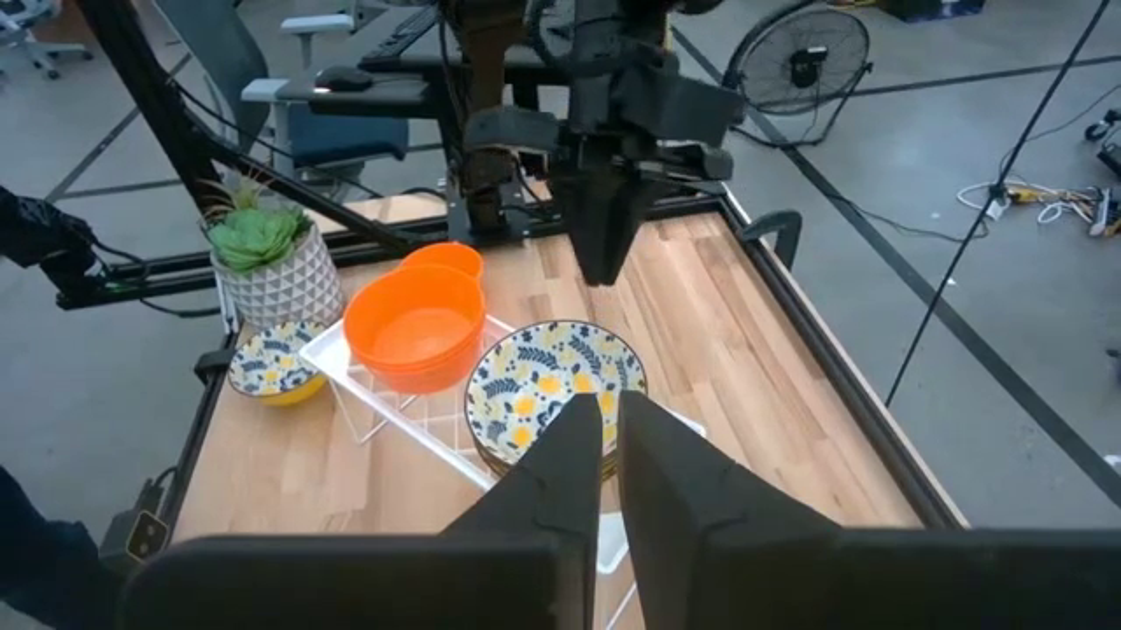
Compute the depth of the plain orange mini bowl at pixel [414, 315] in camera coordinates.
About 52.8 cm.

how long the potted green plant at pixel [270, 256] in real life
About 17.8 cm.

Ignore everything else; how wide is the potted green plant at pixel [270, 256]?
About 12.6 cm.

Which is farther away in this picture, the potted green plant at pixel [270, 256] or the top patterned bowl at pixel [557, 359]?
The potted green plant.

